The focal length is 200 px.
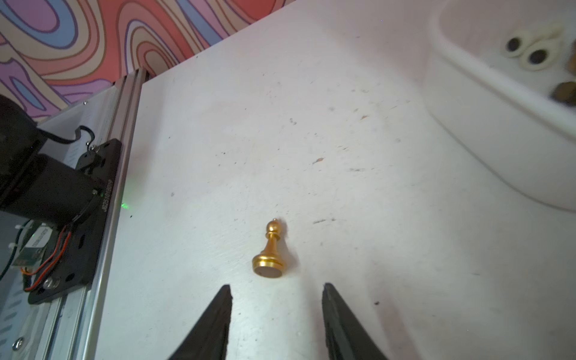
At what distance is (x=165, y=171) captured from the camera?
0.25 m

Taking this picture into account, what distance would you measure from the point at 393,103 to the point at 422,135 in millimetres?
44

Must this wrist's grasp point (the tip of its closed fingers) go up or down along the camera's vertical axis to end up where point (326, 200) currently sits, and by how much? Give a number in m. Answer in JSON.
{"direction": "up", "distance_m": 0.034}

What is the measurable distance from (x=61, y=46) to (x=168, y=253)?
1.523ft

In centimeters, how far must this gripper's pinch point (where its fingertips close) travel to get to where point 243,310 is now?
7.3

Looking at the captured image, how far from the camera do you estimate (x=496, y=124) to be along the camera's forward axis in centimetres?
12.3

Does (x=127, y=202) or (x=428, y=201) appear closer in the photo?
(x=428, y=201)

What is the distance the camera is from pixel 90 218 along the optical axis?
23.2 centimetres

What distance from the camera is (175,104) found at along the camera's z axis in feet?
1.06

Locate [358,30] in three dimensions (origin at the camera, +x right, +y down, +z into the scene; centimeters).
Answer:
(11.0, -18.9, 27.4)

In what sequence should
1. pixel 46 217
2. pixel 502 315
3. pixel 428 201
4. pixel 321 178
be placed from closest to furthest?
pixel 502 315 < pixel 428 201 < pixel 321 178 < pixel 46 217

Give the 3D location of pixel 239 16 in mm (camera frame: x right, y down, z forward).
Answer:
(-80, -315, 420)

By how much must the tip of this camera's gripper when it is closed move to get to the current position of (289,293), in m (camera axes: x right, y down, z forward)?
(0.008, 0.027, 0.051)

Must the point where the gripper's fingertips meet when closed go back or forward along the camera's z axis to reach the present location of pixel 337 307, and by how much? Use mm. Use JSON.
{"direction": "back", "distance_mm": 19}

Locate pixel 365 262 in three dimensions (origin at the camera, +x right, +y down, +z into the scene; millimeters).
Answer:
(62, 55, 142)

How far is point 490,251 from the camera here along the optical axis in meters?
0.12

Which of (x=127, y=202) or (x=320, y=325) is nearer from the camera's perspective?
(x=320, y=325)

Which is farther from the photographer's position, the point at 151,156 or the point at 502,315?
the point at 151,156

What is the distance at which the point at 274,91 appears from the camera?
0.26 metres

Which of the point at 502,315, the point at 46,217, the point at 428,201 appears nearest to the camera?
the point at 502,315

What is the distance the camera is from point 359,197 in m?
0.17

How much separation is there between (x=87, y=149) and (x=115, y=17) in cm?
23.8

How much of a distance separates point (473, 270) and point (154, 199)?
0.29 meters

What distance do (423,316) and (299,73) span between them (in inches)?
10.23

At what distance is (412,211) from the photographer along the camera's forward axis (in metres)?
0.15

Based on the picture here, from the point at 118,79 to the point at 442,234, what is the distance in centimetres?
60.2

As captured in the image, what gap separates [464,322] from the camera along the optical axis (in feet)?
0.37
